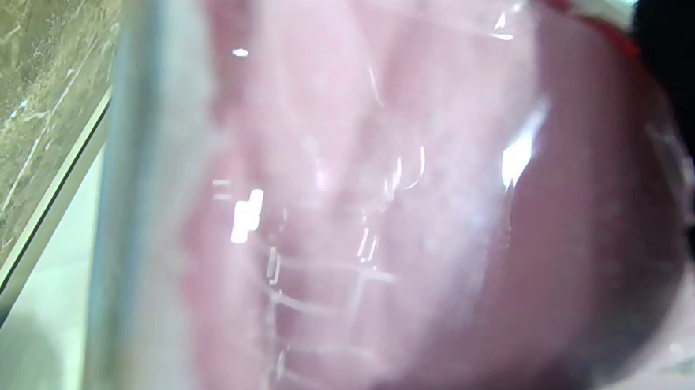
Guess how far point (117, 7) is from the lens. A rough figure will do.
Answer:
45cm
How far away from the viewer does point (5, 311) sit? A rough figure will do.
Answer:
50cm
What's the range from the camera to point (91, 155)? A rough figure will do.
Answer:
57cm
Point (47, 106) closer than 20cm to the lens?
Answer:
no
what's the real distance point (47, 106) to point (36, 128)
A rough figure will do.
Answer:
2cm
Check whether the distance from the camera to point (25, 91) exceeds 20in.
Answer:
no
